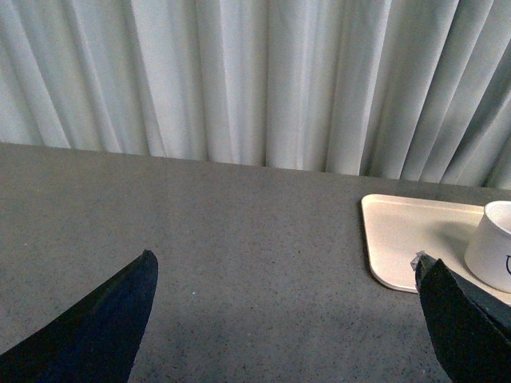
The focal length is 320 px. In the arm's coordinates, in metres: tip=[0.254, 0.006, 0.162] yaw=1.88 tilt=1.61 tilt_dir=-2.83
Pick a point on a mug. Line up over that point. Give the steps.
Mug: at (495, 247)
Spot straight below the gripper: below the picture
Gap right in the picture ≈ 0.285 m
Gap up in the picture ≈ 0.226 m
Picture right, in the arm's axes = (cos(yaw), sin(yaw)) = (cos(1.88), sin(1.88)) = (-0.304, 0.953)
Picture up, in the arm's axes = (-sin(yaw), cos(yaw)) = (-0.953, -0.304)
Move = gap right × picture right + gap up × picture up = 0.285 × (-0.304, 0.953) + 0.226 × (-0.953, -0.304) = (-0.302, 0.203) m
Goal = tip + move = (0.254, 0.006) + (-0.302, 0.203) = (-0.048, 0.209) m
Length of the move = √((-0.302)² + 0.203²) = 0.364 m
Lined up already (within 0.02 m)? 0.364 ≥ 0.02, so no
